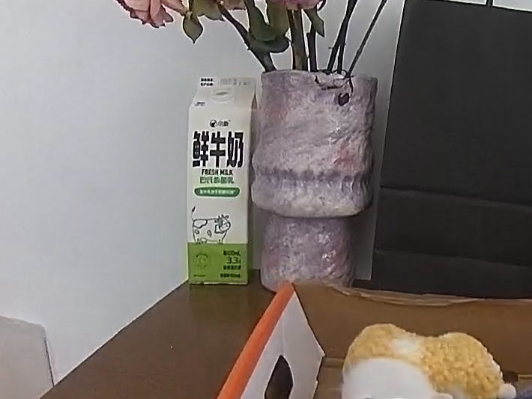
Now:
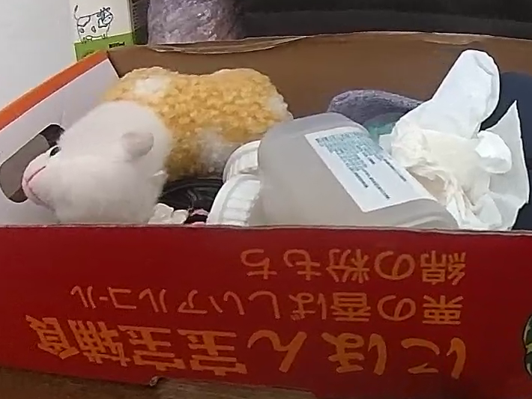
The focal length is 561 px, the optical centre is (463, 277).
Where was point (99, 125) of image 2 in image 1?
[397, 383]
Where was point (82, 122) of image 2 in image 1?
[373, 376]
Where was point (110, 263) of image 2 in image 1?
out of view
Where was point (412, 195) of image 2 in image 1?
out of view
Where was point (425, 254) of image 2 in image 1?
out of view
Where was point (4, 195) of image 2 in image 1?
out of view
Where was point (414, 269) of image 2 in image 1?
out of view
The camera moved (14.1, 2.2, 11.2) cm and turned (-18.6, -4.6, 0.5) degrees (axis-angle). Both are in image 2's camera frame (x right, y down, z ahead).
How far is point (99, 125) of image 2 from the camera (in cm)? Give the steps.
Same point in image 1: (397, 383)
Lens distortion: too large to triangulate
Depth by eye ≈ 19.2 cm
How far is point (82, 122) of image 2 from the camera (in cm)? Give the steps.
Same point in image 1: (373, 376)
Lens distortion: too large to triangulate
Depth by eye ≈ 19.5 cm
